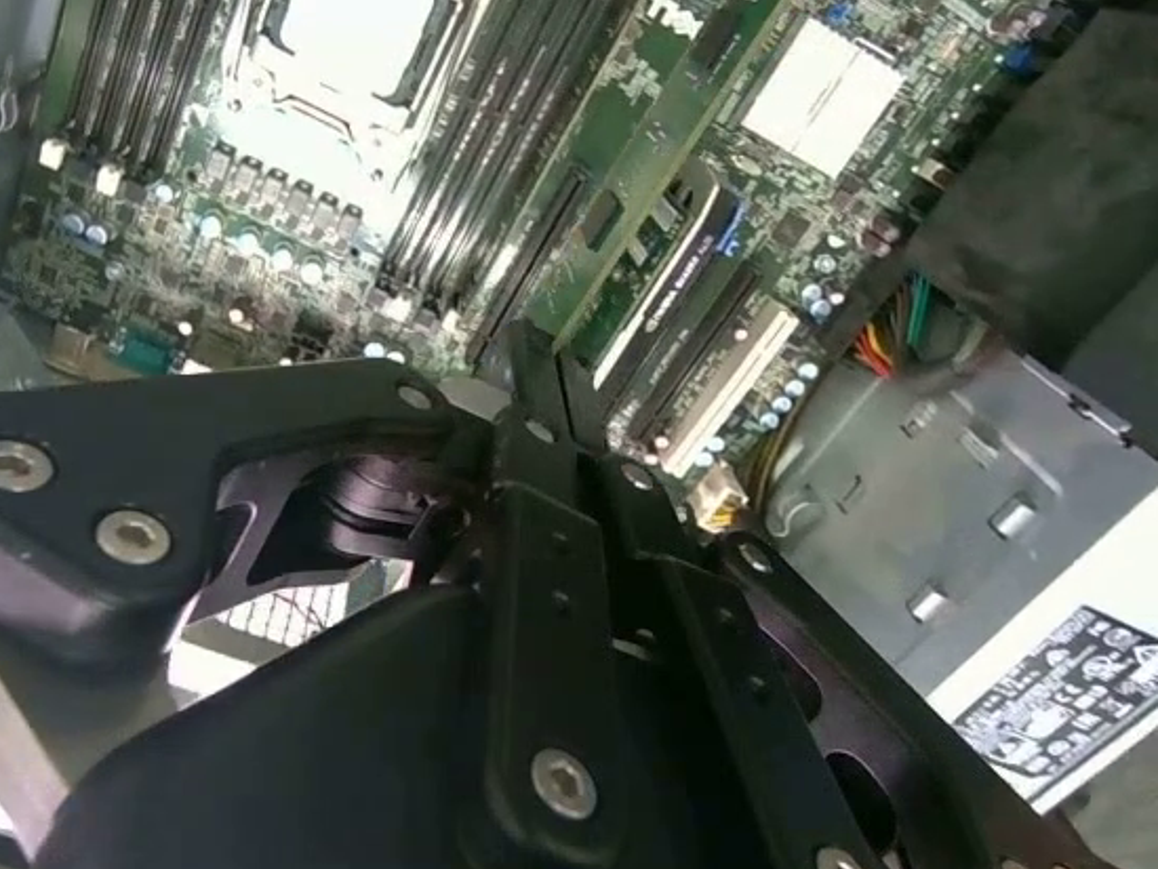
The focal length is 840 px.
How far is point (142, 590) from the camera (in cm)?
6.9
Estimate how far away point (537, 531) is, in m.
0.097
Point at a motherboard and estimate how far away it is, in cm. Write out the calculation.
Location: (337, 139)
Opposite edges: (20, 203), (902, 203)
Apparent size = 902 − 20 = 882 px
Physical size ≈ 34.2 cm
Distance from the camera = focal length × physical size ÷ apparent size = 840 × 34.2 ÷ 882 = 32.6 cm
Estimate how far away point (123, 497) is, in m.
0.077
